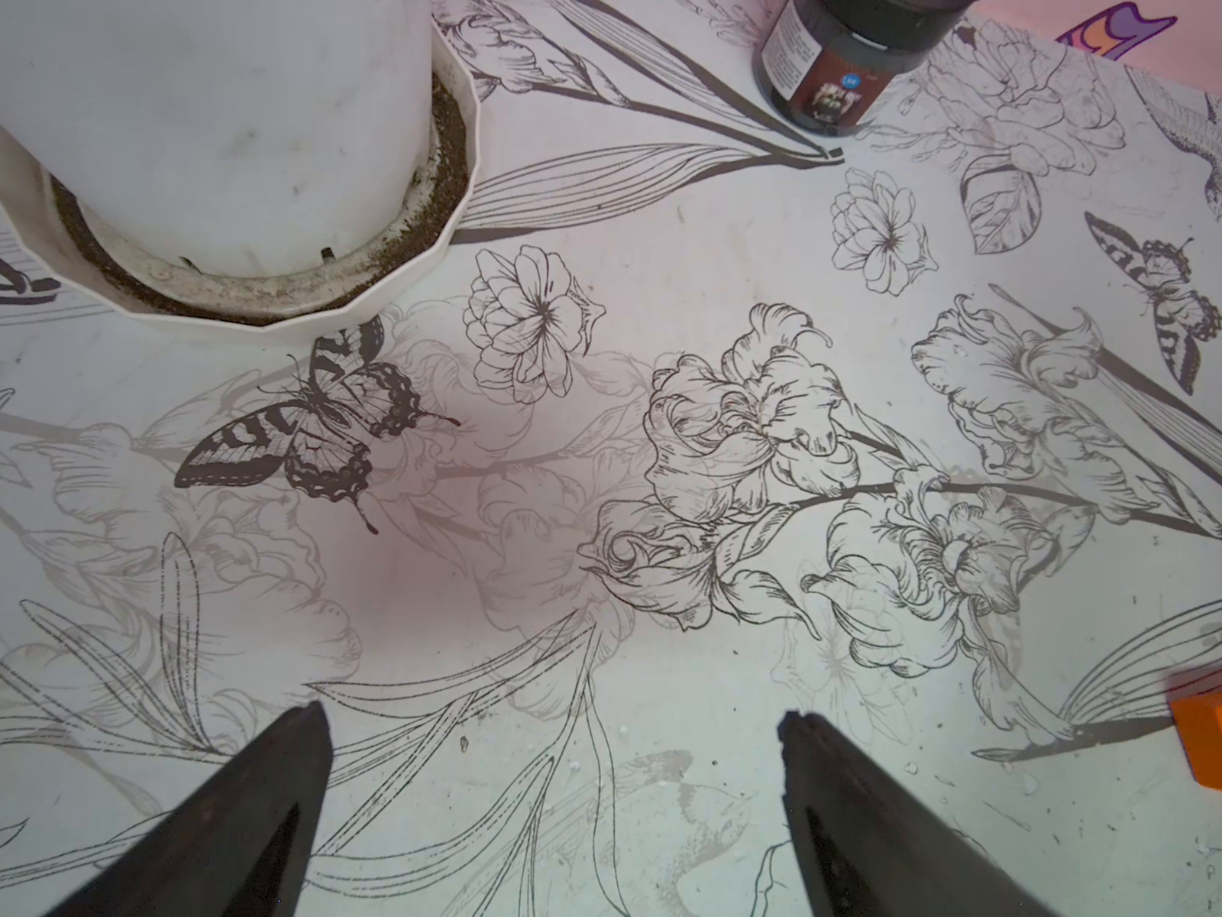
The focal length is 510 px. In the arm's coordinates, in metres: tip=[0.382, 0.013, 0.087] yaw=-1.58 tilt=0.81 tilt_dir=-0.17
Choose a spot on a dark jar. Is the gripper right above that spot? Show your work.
Dark jar: pixel (833, 52)
Going straight down, the gripper lands at: (520, 695)
Error right in the picture ≈ 0.127 m
Error up in the picture ≈ 0.241 m
Picture right, in the arm's axes = (cos(yaw), sin(yaw)) = (cos(-1.58), sin(-1.58)) = (-0.009, -1.000)
Picture up, in the arm's axes = (-sin(yaw), cos(yaw)) = (1.000, -0.009)
Move = error right × picture right + error up × picture up = 0.127 × (-0.009, -1.000) + 0.241 × (1.000, -0.009) = (0.240, -0.129) m
Goal = tip + move = (0.382, 0.013) + (0.240, -0.129) = (0.622, -0.116) m
Distance to move = √(0.240² + (-0.129)²) = 0.272 m
Lined up (within 0.02 m)? 0.272 ≥ 0.02, so no
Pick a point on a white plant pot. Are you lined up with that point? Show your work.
White plant pot: pixel (13, 176)
Going straight down, the gripper lands at: (520, 695)
Error right in the picture ≈ -0.177 m
Error up in the picture ≈ 0.156 m
Picture right, in the arm's axes = (cos(yaw), sin(yaw)) = (cos(-1.58), sin(-1.58)) = (-0.009, -1.000)
Picture up, in the arm's axes = (-sin(yaw), cos(yaw)) = (1.000, -0.009)
Move = error right × picture right + error up × picture up = -0.177 × (-0.009, -1.000) + 0.156 × (1.000, -0.009) = (0.158, 0.176) m
Goal = tip + move = (0.382, 0.013) + (0.158, 0.176) = (0.540, 0.189) m
Distance to move = √(0.158² + 0.176²) = 0.237 m
Lined up (within 0.02 m)? 0.237 ≥ 0.02, so no
